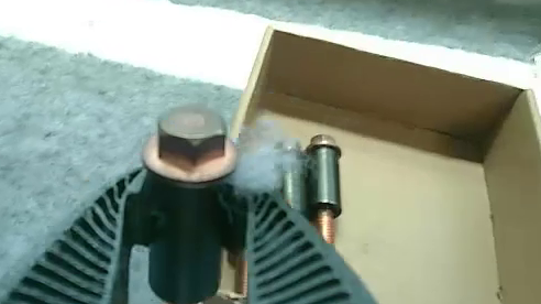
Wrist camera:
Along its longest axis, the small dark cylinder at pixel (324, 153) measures 1.6in.
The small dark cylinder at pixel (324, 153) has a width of 0.6in.
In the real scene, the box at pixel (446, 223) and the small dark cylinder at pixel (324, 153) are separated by 2.9in, point to point.
